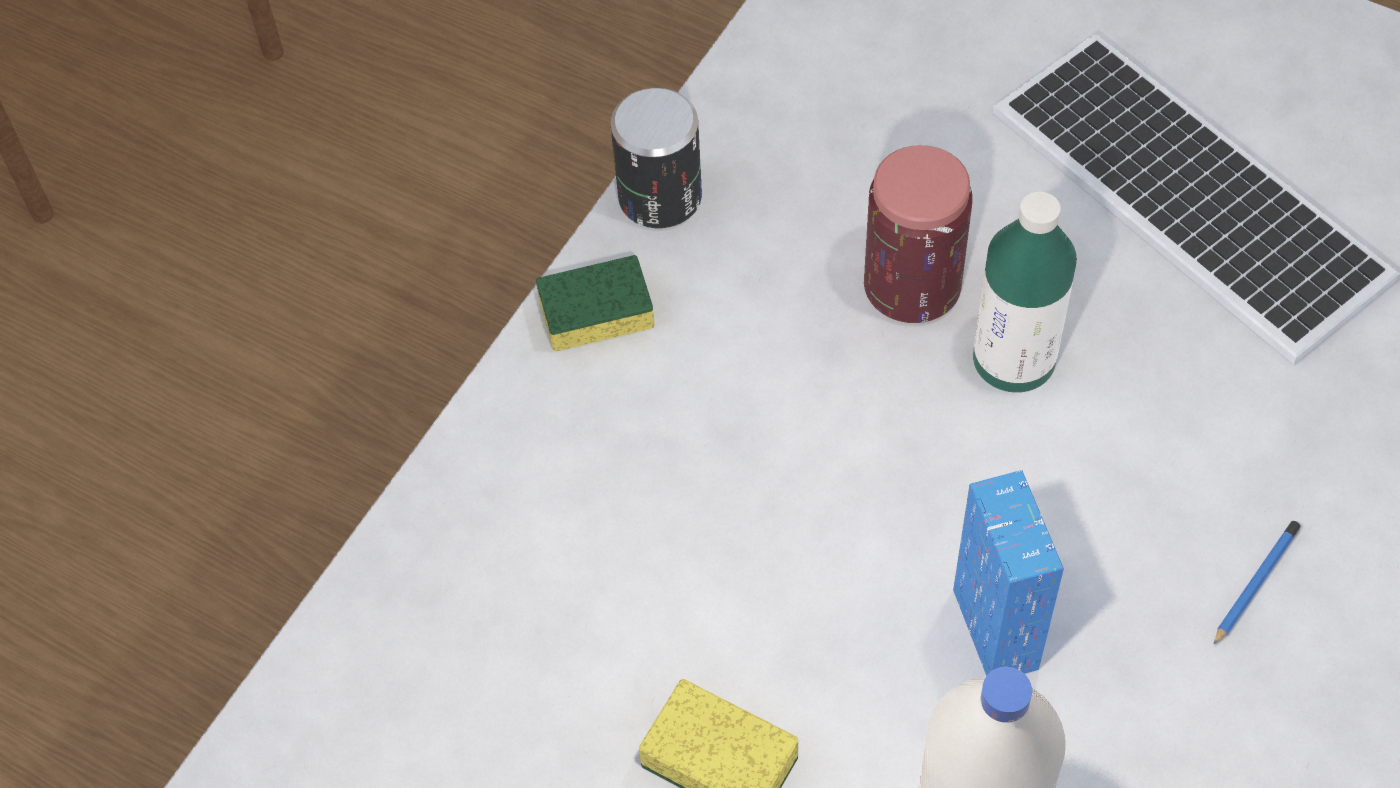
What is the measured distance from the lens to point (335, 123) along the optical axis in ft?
9.214

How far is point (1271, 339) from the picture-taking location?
176.8 centimetres

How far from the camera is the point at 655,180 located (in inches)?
70.75

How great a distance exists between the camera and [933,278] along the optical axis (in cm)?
174.0

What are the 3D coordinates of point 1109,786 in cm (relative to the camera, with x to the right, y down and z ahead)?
(30.4, 29.2, 157.7)

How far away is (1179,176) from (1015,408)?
275mm

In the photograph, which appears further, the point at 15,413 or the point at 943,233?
the point at 15,413

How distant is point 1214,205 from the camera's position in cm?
183.4

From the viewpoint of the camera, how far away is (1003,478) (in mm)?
1522

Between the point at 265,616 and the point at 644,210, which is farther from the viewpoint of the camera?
the point at 265,616

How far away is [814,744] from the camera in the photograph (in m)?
1.602

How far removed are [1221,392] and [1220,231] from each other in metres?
0.155

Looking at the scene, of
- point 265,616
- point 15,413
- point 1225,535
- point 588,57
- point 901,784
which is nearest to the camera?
point 901,784

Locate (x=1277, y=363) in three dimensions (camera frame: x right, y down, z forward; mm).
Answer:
(481, -25, 1767)

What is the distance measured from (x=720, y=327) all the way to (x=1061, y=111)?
0.376 m

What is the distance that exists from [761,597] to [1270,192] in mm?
584

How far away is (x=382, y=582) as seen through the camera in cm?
168.6
